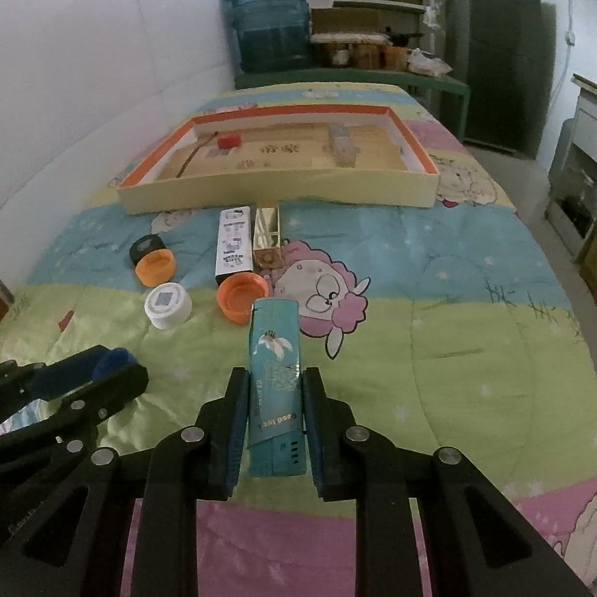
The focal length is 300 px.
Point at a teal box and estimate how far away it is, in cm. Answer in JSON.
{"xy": [276, 438], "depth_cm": 10.7}
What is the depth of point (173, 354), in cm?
16.6
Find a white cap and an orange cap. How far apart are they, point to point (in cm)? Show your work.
White cap: at (168, 304), depth ≈ 17.7 cm
Orange cap: at (238, 291), depth ≈ 18.1 cm
Difference across the image ≈ 4.5 cm
Depth difference = 18.1 - 17.7 = 0.4 cm
Distance = √(difference across the image² + depth difference²) = √(4.5² + 0.4²) = 4.5 cm
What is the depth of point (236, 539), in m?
0.099
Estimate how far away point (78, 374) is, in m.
0.142
